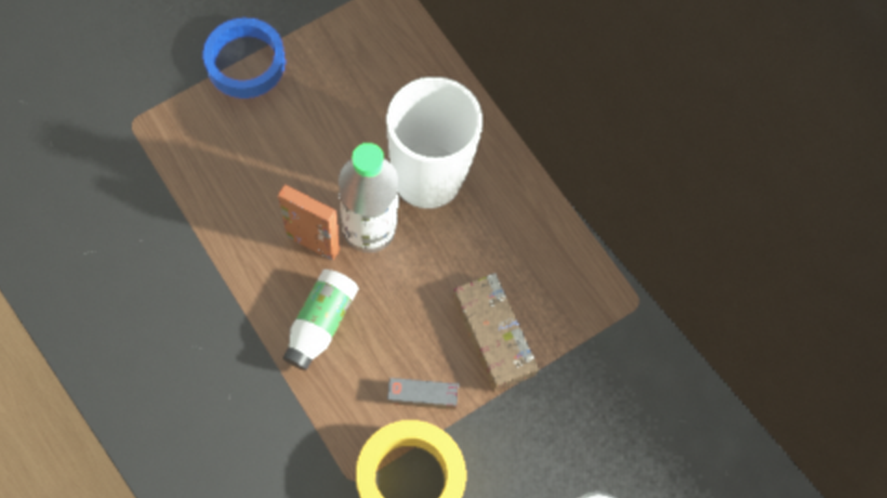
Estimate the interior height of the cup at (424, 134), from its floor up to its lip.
13 centimeters
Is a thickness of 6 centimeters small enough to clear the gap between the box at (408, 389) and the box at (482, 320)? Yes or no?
No
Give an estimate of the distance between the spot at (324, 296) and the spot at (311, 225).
8 centimeters
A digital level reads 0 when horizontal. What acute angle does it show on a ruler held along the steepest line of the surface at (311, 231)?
90 degrees
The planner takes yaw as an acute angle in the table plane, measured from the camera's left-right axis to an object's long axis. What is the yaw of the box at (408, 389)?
4 degrees
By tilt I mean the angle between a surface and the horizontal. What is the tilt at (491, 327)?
0 degrees
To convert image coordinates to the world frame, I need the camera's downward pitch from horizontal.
68 degrees
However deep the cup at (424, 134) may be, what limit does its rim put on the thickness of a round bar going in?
9 centimeters
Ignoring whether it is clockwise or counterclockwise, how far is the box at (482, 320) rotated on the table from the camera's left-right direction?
67 degrees
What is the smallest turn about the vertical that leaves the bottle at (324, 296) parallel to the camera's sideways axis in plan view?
65 degrees
